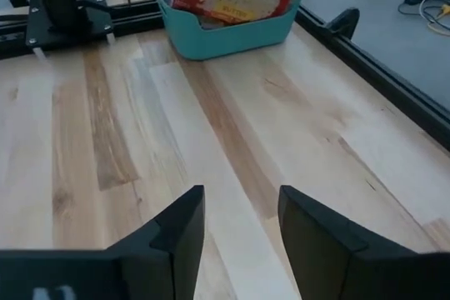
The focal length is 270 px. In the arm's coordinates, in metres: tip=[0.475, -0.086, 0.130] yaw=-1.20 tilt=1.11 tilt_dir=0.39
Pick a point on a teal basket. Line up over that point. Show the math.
Teal basket: at (201, 44)
Going straight down, the gripper lands at: (236, 292)
Error right in the picture ≈ -0.037 m
Error up in the picture ≈ 0.296 m
Picture right, in the arm's axes = (cos(yaw), sin(yaw)) = (cos(-1.20), sin(-1.20)) = (0.362, -0.932)
Picture up, in the arm's axes = (-sin(yaw), cos(yaw)) = (0.932, 0.362)
Move = error right × picture right + error up × picture up = -0.037 × (0.362, -0.932) + 0.296 × (0.932, 0.362) = (0.262, 0.142) m
Goal = tip + move = (0.475, -0.086) + (0.262, 0.142) = (0.737, 0.056) m
Distance to move = √(0.262² + 0.142²) = 0.298 m
Lined up before moving (within 0.02 m)? 0.298 ≥ 0.02, so no
